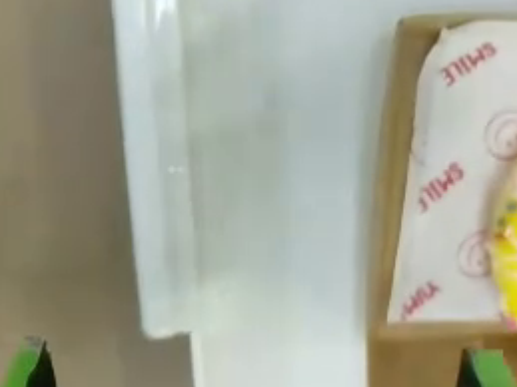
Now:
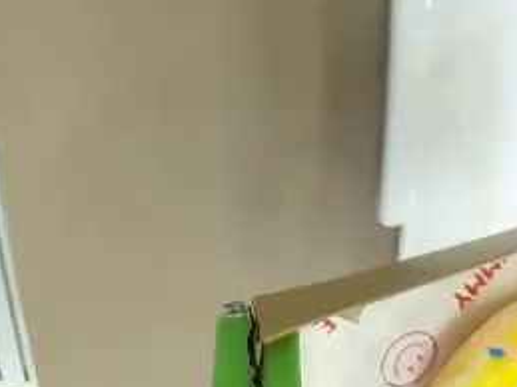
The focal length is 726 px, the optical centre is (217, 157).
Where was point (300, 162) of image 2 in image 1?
[15, 226]
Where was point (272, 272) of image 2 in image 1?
out of view
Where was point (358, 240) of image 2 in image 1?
[135, 355]
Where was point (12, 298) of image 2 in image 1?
out of view
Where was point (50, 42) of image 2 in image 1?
out of view
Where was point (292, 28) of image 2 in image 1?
out of view
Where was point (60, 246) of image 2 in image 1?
out of view
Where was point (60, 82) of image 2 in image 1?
out of view
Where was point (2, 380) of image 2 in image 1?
out of view
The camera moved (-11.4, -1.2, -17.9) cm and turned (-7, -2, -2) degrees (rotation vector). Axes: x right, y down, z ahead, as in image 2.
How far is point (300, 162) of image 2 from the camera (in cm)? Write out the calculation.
In image 1: (15, 226)
Lens distortion: too large to triangulate
Depth by eye ~ 43.4 cm
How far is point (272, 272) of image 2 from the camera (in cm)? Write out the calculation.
In image 1: out of view, so can't triangulate
Depth by eye ~ 46.7 cm
